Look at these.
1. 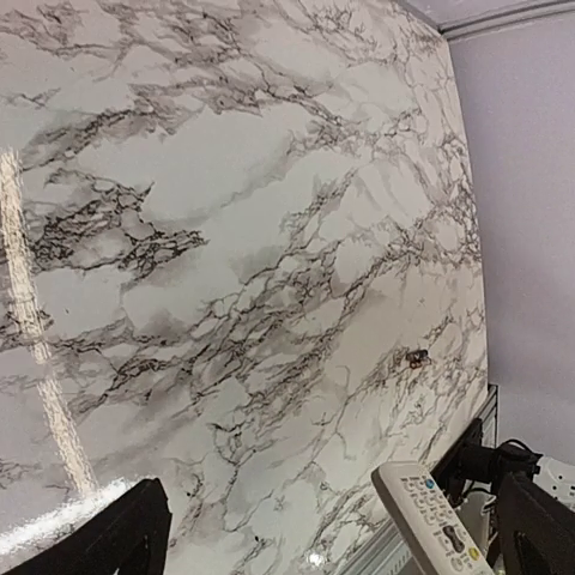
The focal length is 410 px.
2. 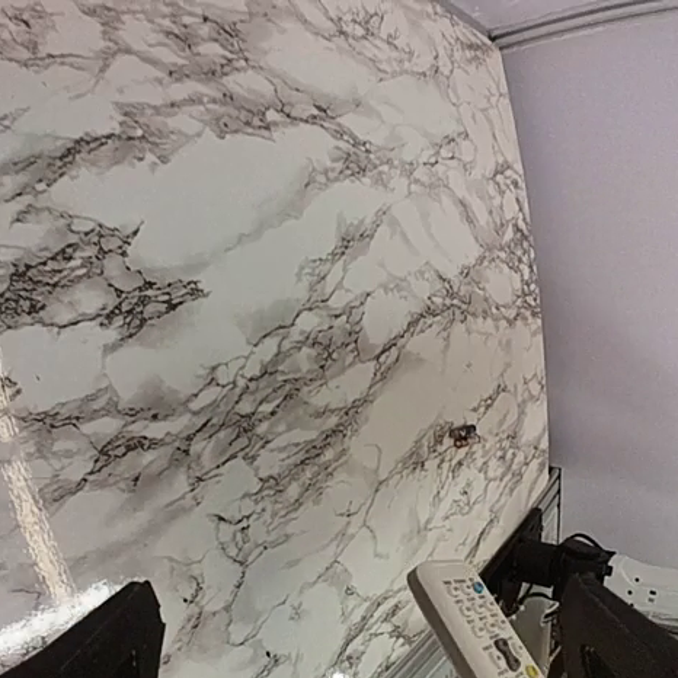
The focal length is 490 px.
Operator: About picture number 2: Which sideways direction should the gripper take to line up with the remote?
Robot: Right.
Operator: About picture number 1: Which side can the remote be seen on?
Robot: Right.
